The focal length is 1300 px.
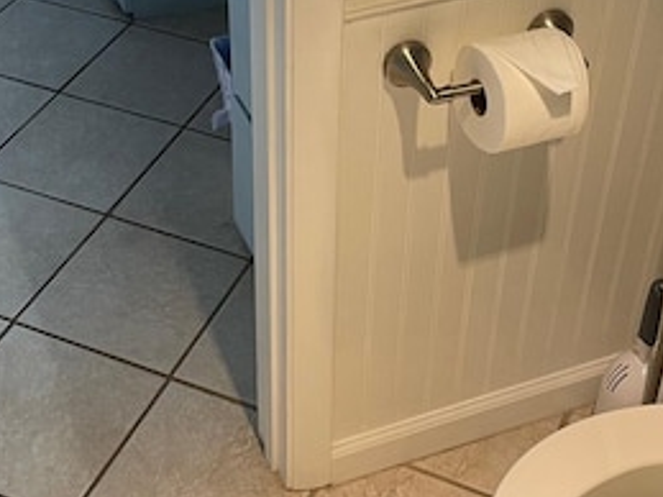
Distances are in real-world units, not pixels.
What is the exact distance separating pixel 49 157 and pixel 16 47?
1.32 ft

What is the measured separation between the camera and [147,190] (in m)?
2.48

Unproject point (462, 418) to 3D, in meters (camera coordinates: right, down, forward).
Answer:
(0.20, 0.26, 2.01)

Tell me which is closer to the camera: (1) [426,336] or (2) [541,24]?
(2) [541,24]

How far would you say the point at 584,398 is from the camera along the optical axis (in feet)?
6.88

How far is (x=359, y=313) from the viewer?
5.81ft

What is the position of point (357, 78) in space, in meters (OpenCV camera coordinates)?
(0.03, -0.20, 1.51)

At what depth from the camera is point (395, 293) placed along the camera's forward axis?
1.77 meters

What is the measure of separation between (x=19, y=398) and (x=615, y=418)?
3.27ft

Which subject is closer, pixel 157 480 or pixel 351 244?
pixel 351 244

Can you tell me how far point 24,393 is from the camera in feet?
6.92

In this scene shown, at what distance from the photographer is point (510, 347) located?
1.96 metres

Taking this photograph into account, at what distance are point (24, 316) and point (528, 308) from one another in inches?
34.5

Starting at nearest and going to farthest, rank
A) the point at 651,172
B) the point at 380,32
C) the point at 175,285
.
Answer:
the point at 380,32 < the point at 651,172 < the point at 175,285

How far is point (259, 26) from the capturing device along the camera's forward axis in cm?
149

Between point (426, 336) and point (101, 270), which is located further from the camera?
point (101, 270)

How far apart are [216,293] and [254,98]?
2.48 feet

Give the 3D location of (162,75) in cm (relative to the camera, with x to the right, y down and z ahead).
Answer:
(-36, -37, 275)

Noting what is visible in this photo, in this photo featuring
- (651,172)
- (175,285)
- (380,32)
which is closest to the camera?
(380,32)

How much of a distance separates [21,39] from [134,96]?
0.34m

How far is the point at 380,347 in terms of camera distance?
1.83 meters

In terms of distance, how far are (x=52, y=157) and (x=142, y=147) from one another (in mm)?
177

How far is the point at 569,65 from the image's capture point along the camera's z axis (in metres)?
1.48
